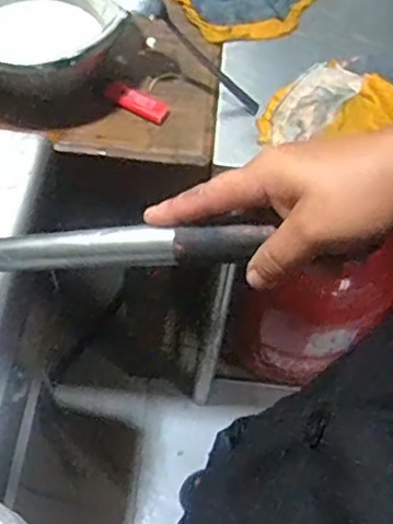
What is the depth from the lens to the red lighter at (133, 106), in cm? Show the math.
Opposite edges: (106, 87), (167, 117)
Physical span parallel to the image plane ≈ 6.9 cm
Apparent span = √((167 - 106)² + (117 - 87)²) = 68 px
Focal length ≈ 660 px
Depth = focal length · physical span / apparent span = 660 · 6.9 / 68 = 67.0 cm
